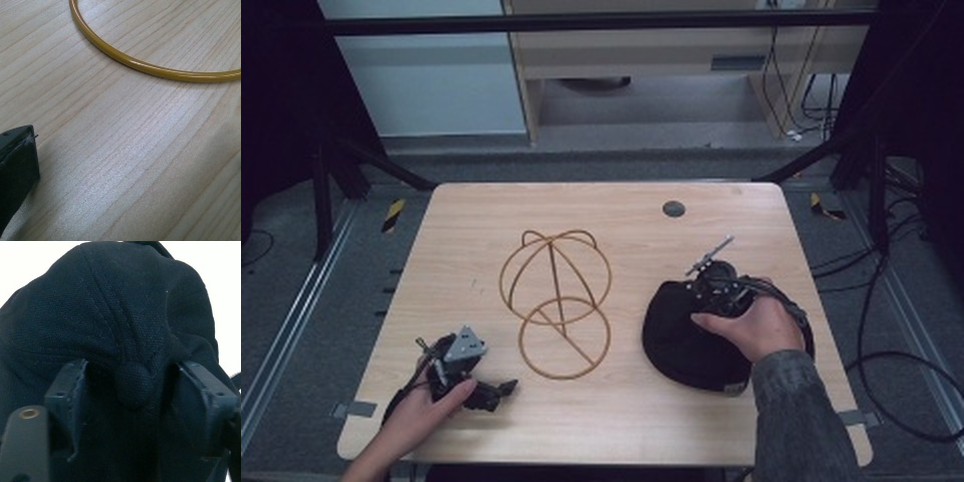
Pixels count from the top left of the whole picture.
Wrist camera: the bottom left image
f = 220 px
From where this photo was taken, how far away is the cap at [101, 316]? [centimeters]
9.4
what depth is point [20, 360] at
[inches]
4.2
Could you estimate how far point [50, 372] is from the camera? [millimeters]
101
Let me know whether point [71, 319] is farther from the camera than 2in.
Yes
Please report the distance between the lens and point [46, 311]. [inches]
3.9
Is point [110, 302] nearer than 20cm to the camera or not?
Yes
